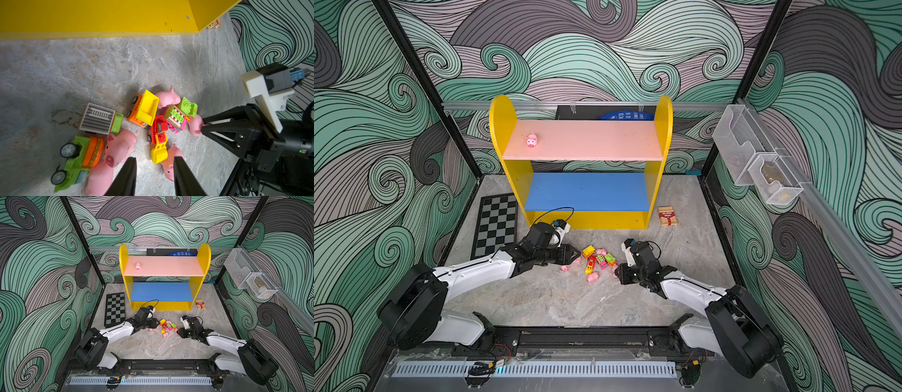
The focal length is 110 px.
**From the tips of the fingers, how far is it to the yellow dump truck at pixel (144, 109)?**
7.3 cm

**What's the distance to the pig at pixel (169, 162) from the camera position?**
17.2 cm

**vertical offset, wrist-cam image, gripper line to the pig at pixel (169, 162)**
down by 7.2 cm

**Please report the left/right offset of the pig at pixel (169, 162) from the gripper.**
right by 2.3 cm

